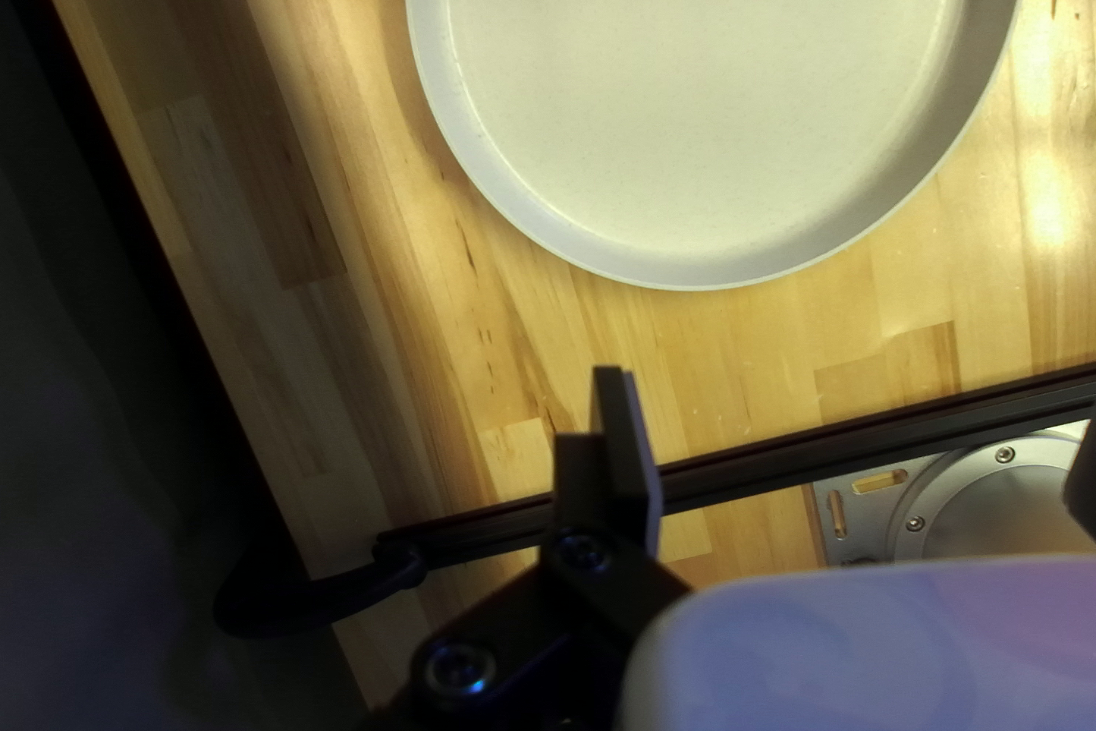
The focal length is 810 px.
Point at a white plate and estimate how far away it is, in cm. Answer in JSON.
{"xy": [698, 120], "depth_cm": 36.1}
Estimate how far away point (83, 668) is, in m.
0.386
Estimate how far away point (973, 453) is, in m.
0.410
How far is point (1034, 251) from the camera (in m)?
0.381
